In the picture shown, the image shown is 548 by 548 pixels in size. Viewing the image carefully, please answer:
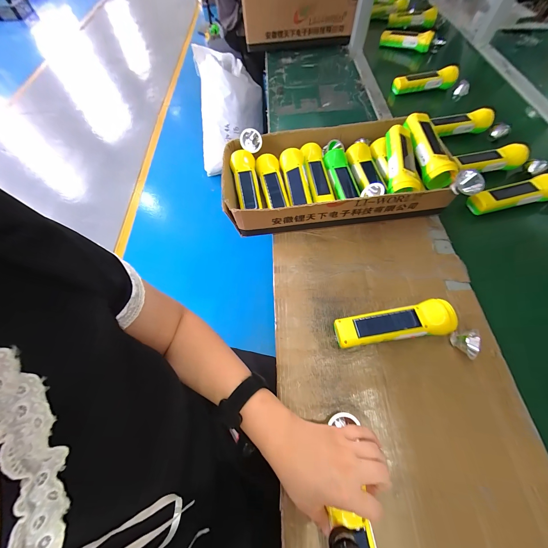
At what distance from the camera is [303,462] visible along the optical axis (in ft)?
0.810

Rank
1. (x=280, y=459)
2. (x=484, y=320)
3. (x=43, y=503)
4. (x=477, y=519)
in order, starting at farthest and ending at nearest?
(x=484, y=320) > (x=477, y=519) > (x=280, y=459) > (x=43, y=503)

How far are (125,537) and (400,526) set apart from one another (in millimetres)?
297

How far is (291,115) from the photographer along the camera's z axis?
68.5 centimetres

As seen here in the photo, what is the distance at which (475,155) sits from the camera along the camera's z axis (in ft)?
1.762

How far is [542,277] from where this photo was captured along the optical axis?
2.488 ft

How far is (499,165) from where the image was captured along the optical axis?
523 mm

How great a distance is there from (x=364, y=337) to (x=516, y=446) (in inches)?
8.92

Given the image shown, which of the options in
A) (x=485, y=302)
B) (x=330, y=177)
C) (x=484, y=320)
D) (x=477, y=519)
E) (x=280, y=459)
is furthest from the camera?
(x=485, y=302)

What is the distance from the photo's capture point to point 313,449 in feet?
0.824

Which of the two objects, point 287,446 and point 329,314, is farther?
point 329,314

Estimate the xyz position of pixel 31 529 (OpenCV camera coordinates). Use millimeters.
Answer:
(-131, 137, 127)

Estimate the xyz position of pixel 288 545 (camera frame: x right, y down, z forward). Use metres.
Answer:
(0.017, 0.313, 0.272)

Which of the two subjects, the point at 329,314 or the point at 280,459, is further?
the point at 329,314

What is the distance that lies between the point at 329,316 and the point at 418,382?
0.512ft

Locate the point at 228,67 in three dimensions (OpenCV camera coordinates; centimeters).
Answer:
(-24.8, -112.7, 129.2)

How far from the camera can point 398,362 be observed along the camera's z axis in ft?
1.175

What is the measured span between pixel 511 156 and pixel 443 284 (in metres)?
0.368

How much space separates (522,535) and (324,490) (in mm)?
244

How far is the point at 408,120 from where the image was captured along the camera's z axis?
49.1 centimetres

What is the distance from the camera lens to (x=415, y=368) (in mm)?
356

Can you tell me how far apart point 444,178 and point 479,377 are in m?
0.348
